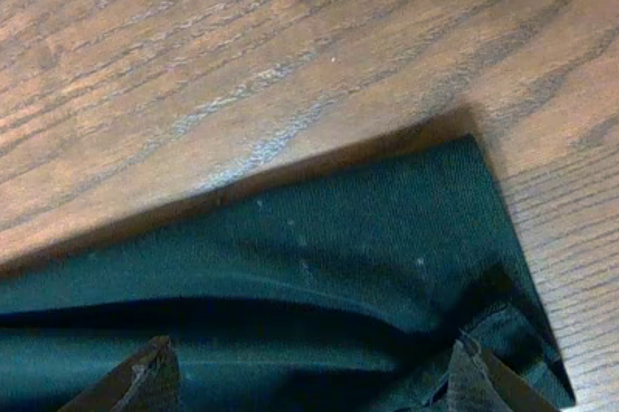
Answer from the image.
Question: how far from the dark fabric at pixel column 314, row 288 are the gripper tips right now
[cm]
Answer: 10.0

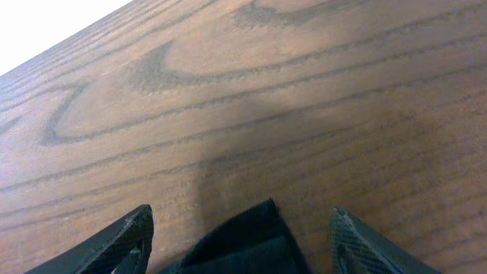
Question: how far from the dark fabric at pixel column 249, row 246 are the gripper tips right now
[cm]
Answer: 1.6

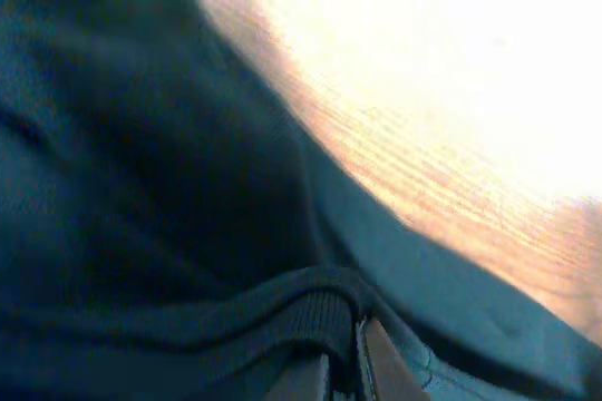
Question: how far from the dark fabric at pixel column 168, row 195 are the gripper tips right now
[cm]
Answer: 7.5

